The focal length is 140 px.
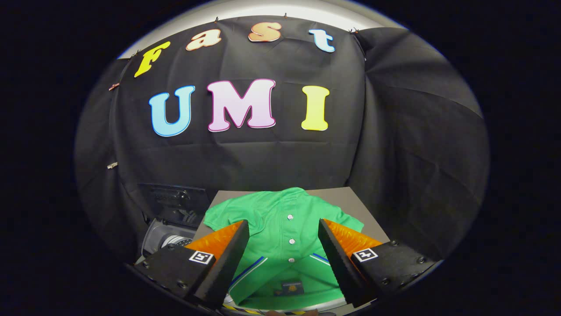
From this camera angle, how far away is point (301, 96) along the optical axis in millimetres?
689

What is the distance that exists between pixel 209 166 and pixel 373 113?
3.382 ft

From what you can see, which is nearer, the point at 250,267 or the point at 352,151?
the point at 250,267

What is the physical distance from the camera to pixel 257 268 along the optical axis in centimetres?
14.8

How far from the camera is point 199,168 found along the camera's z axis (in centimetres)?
71.2

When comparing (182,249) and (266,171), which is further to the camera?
(266,171)

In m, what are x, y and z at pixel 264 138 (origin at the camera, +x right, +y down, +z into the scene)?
(-0.101, -0.158, 0.740)

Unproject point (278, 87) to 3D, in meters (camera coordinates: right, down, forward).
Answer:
(-0.031, -0.453, 0.647)

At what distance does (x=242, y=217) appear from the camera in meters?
0.237

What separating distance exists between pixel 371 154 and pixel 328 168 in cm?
30.1

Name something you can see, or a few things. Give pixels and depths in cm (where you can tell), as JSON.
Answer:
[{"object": "washing machine", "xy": [169, 235]}, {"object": "green buttoned shirt", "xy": [285, 232], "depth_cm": 20.9}, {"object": "grey table", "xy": [351, 200], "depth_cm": 32.8}]

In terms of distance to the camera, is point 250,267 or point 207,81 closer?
point 250,267

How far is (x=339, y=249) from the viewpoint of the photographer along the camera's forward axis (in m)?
0.080

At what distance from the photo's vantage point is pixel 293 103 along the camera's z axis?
0.698 m

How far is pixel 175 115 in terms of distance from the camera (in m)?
0.561

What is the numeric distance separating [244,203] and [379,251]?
0.831ft

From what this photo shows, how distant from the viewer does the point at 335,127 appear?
79.1 centimetres

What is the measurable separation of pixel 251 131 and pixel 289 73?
425 mm
